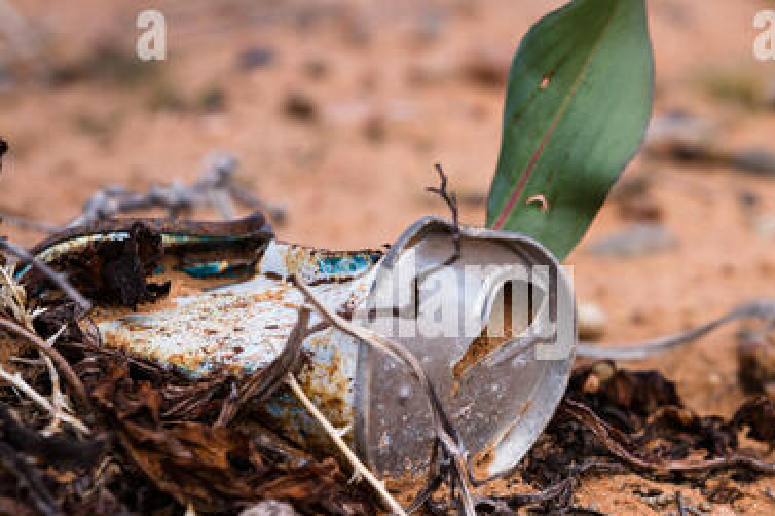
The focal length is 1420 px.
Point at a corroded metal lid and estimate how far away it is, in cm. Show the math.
Position in the image: (471, 356)
Edge pixels: (410, 471), (508, 233)
Apparent size = √((508 - 410)² + (471 - 233)²) = 257 px
Physical size ≈ 5.0 cm
Depth = focal length × physical size / apparent size = 1420 × 5.0 / 257 = 27.6 cm
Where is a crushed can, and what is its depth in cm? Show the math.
Position in the image: (387, 292)
Edge pixels: (33, 251), (572, 362)
Apparent size = √((572 - 33)² + (362 - 251)²) = 550 px
Physical size ≈ 10.8 cm
Depth = focal length × physical size / apparent size = 1420 × 10.8 / 550 = 27.9 cm
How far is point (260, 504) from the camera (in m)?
0.25
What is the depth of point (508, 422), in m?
0.30
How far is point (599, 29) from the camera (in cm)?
32.2
